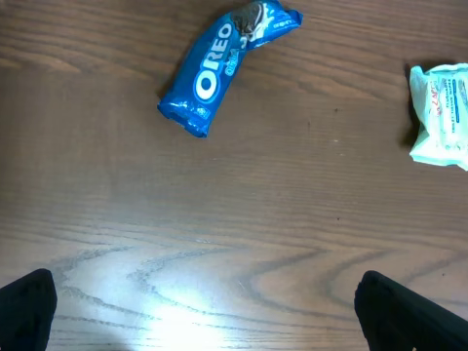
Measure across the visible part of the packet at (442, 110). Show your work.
True size: about 11.9 cm
Endpoints: (442, 65), (442, 165)
Size in pixels = 165 - 65 = 100 px
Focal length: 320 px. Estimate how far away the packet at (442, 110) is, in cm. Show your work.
Depth = focal length * true size / size in pixels = 320 * 11.9 / 100 = 38.1 cm
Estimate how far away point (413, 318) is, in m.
0.07
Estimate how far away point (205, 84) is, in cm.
32.0
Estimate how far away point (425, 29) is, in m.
0.39
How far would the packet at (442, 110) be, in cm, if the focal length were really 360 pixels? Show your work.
Depth = focal length * true size / size in pixels = 360 * 11.9 / 100 = 42.8 cm
